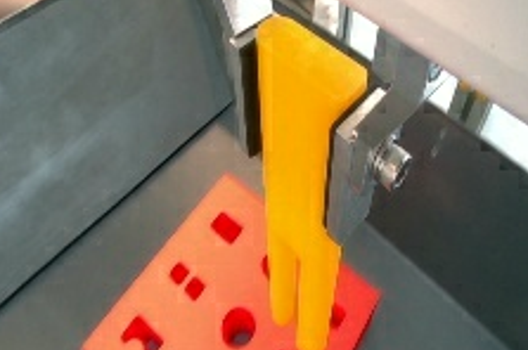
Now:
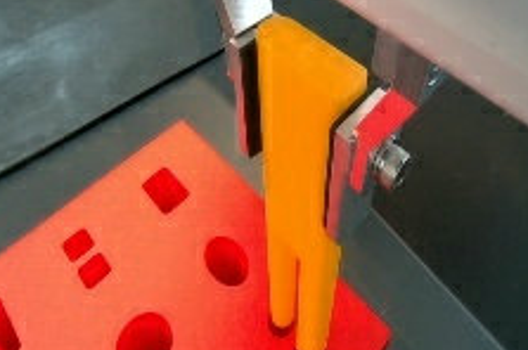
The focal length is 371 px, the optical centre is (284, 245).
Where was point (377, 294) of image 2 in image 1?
[365, 271]
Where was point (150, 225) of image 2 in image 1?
[222, 253]
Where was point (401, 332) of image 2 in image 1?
[382, 293]
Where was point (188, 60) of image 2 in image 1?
[208, 116]
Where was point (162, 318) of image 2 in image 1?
[245, 309]
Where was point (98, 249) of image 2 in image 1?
[193, 273]
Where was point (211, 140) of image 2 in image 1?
[238, 179]
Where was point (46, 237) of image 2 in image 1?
[156, 271]
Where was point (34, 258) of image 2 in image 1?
[152, 287]
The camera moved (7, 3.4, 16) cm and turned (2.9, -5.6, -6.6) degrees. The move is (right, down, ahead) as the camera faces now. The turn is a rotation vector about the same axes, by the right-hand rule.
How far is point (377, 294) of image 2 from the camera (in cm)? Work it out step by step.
Same point in image 1: (365, 271)
Lens distortion: small, but non-square pixels can throw off triangulation
Depth by eye ≈ 30.8 cm
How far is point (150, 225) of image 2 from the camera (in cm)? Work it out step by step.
Same point in image 1: (222, 253)
Lens distortion: small
Corrected for the turn = (222, 253) rotated by (-2.9, 5.6, 6.6) degrees = (257, 267)
Parallax in x = 257 − 150 = 107 px
Pixels from centre = 257 − 284 = -27 px
Depth = (focal length × move right − pixels from centre × move ahead) / parallax = (371 × 7 − (-27) × 16) / 107 = (2597 − (-432)) / 107 = 3029 / 107 = 28.3 cm
